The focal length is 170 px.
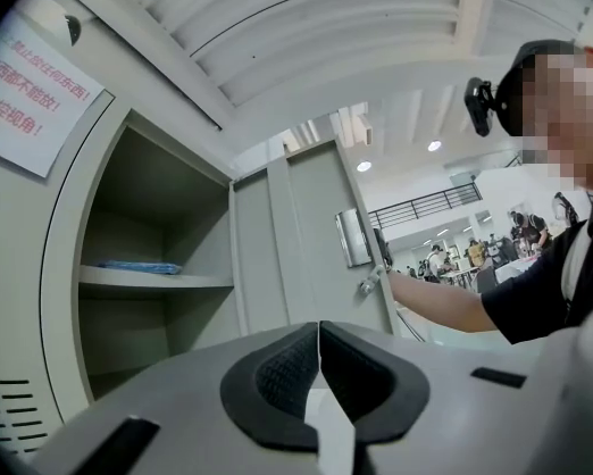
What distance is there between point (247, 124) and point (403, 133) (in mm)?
5150

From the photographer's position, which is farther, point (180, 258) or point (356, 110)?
point (356, 110)

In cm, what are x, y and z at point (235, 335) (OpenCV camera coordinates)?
(-13.8, 21.4, 34.2)

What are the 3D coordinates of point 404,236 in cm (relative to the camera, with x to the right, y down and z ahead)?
(402.6, -3.7, 561.5)

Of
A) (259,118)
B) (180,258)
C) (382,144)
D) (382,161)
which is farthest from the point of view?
(382,161)

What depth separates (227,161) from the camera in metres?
1.157

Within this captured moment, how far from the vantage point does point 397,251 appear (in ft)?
19.954

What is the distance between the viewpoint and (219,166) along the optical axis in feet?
1.136

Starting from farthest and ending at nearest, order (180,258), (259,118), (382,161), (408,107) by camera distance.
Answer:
(382,161)
(408,107)
(259,118)
(180,258)

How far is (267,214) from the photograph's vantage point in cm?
34.1

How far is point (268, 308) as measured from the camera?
0.303 meters

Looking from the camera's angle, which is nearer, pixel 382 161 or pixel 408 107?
pixel 408 107

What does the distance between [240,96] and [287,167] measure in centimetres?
120.5

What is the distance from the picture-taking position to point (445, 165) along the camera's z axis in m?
4.841

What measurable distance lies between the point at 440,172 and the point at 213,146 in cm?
738.4

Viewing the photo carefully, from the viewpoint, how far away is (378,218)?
603.2cm

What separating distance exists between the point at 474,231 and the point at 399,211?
3.105 meters

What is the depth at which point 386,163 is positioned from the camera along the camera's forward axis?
5.279 m

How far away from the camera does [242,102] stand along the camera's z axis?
3.565 feet

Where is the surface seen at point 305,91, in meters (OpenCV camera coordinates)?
(0.027, -0.910, 0.884)

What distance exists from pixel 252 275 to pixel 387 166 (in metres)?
6.610

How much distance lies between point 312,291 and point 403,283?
0.233 m
